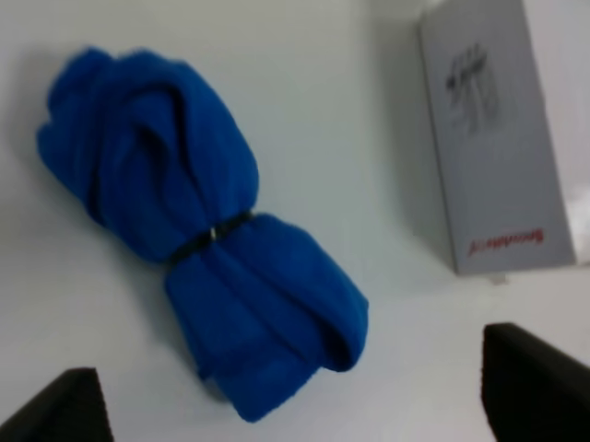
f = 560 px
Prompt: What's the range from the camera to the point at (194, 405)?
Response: 232 millimetres

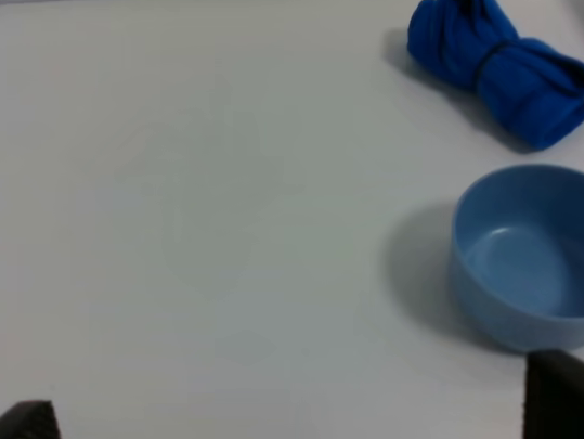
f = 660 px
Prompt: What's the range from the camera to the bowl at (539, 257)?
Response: 430 millimetres

